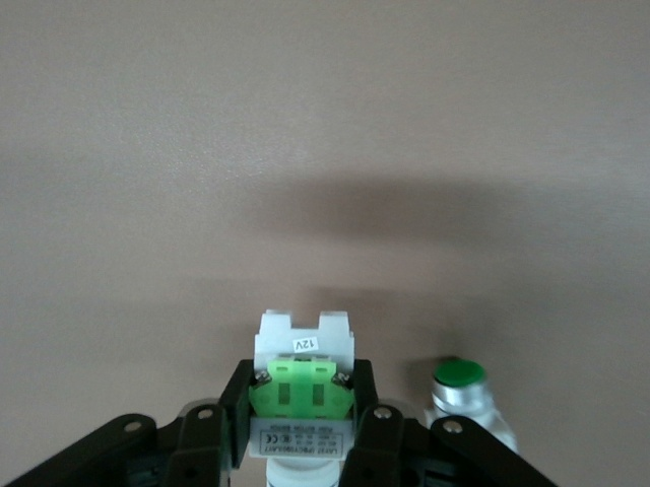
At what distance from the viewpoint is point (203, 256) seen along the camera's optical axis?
0.678ft

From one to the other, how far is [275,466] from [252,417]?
0.024 metres

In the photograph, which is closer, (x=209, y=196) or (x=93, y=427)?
(x=209, y=196)

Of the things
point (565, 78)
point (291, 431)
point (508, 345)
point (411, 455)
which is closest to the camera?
point (411, 455)

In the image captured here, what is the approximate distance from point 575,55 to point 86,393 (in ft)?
1.020

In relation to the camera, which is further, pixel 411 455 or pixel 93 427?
pixel 93 427

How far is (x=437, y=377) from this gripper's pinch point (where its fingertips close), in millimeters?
76

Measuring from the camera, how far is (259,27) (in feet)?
0.614

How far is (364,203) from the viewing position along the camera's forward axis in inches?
7.85

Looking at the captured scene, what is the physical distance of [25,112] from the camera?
0.647 feet

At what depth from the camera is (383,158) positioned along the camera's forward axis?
19.5 centimetres

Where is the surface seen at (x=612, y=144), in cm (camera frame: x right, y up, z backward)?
(13.9, 5.1, -19.1)

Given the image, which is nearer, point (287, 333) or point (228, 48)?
point (287, 333)

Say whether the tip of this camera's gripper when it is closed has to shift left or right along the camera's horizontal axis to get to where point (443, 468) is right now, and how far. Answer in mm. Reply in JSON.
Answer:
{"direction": "right", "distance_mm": 41}

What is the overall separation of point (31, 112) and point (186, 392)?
167mm

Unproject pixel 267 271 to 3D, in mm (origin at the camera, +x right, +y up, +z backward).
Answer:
(-32, -12, -207)

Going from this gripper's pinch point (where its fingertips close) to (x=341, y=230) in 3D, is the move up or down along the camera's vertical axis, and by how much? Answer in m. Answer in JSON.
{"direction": "up", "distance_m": 0.071}

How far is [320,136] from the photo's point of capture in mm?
195

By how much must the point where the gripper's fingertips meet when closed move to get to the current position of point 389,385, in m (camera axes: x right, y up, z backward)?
(0.044, -0.013, -0.051)

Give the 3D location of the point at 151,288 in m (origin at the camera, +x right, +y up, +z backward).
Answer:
(-0.095, -0.022, -0.211)

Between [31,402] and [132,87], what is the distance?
0.186 metres

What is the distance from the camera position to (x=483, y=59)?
0.186 metres

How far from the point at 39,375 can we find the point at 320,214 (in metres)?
0.185

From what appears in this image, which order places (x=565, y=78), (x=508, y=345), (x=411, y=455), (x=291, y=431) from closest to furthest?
(x=411, y=455)
(x=291, y=431)
(x=565, y=78)
(x=508, y=345)

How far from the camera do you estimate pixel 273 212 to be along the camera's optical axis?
0.202 m

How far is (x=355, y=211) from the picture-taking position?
0.200 m

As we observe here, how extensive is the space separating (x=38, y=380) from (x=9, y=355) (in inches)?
0.82
